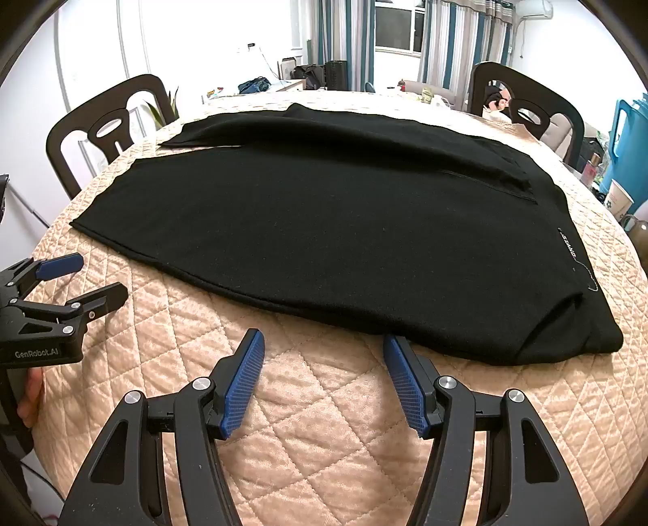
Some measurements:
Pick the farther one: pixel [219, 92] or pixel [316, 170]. Pixel [219, 92].
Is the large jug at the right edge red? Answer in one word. No
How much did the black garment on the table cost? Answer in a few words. Can't tell from the photo
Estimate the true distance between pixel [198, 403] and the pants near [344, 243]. 0.112 m.
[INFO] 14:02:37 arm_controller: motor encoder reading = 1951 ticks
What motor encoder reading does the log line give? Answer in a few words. 1951 ticks
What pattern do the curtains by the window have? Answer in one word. Striped
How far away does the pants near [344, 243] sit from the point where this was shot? 0.144 m.
